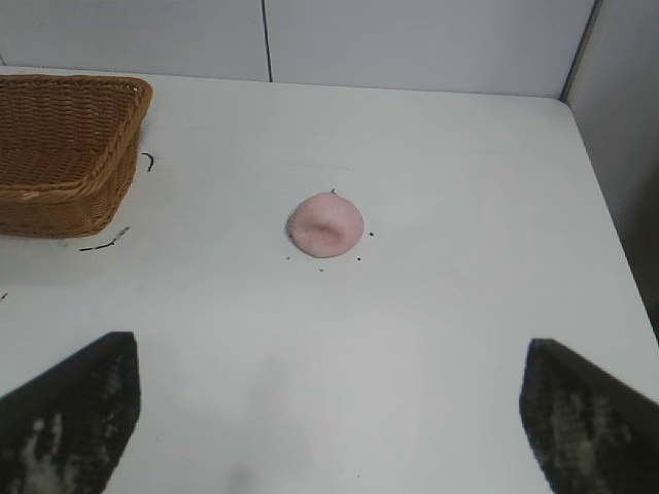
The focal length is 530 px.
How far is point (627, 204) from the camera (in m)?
0.694
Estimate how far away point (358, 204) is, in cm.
53.2
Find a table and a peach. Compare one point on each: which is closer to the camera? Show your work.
Table: at (463, 206), depth ≈ 53.4 cm
Peach: at (326, 225), depth ≈ 46.5 cm
Compare the depths: 46.5 < 53.4
Closer to the camera: peach
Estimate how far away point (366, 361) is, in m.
0.402
